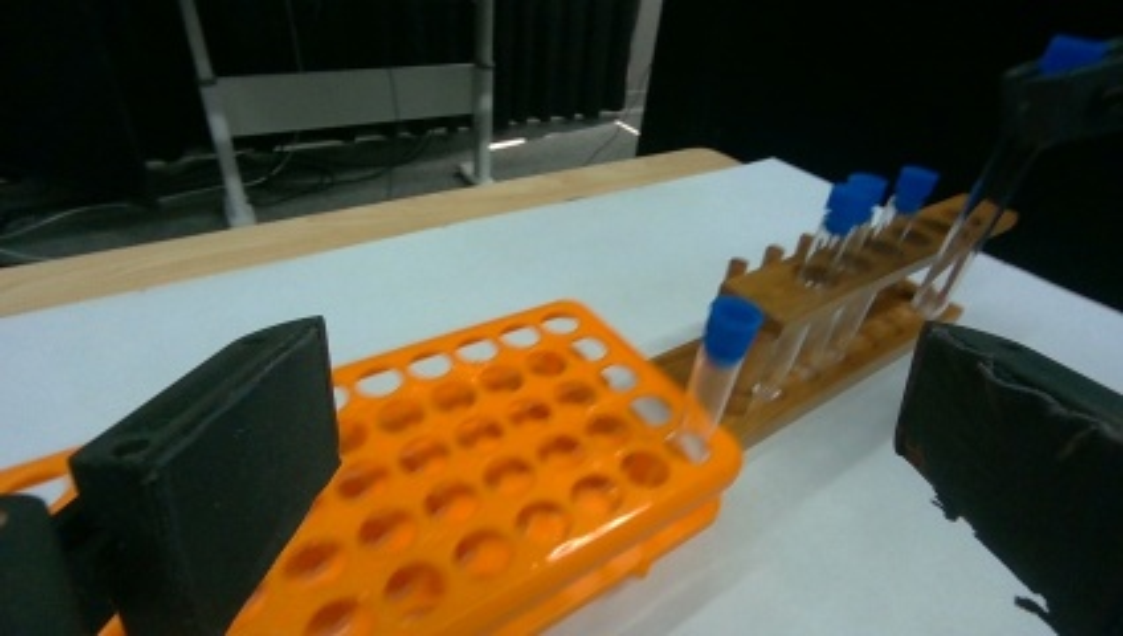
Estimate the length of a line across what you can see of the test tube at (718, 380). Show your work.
Physical size ~ 1.5 cm
Edges: (691, 369), (733, 386)
Size in the image = sqrt((733 - 691)**2 + (386 - 369)**2) = 45 px
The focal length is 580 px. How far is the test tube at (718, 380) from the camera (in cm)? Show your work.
Distance from the camera = focal length * physical size / size in the image = 580 * 1.5 / 45 = 19.3 cm
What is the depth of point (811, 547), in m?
0.25
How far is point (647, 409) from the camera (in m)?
0.24
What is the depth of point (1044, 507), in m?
0.07
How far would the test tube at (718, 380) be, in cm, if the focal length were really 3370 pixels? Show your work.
Distance from the camera = focal length * physical size / size in the image = 3370 * 1.5 / 45 = 112.3 cm
